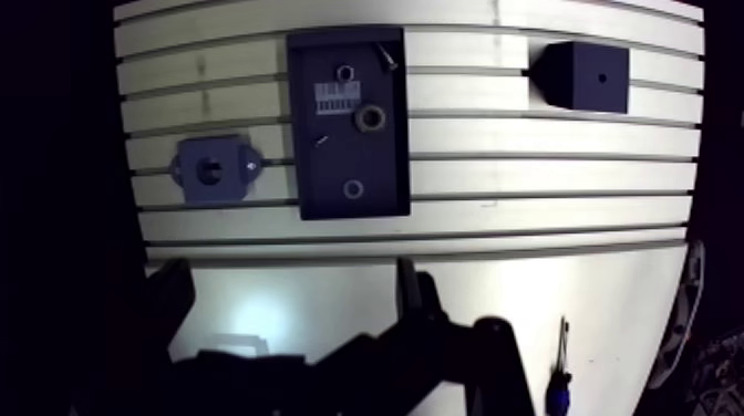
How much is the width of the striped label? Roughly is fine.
3 cm.
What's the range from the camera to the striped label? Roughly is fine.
46 cm.
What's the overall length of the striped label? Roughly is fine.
5 cm.
